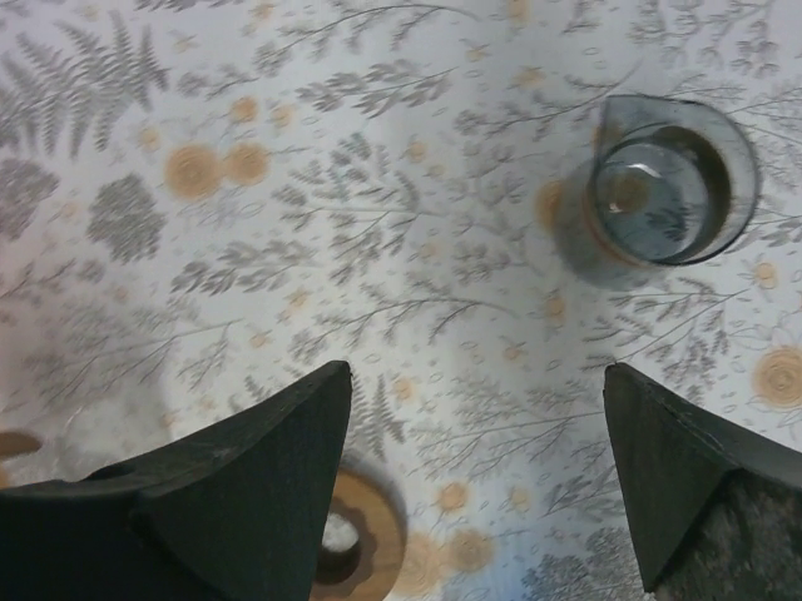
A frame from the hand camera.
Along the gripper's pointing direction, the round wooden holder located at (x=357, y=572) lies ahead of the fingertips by 0.9 cm.
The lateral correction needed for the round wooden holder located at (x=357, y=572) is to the left.
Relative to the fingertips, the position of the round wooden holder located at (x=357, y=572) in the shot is lower.
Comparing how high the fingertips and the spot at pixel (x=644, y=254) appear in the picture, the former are lower.
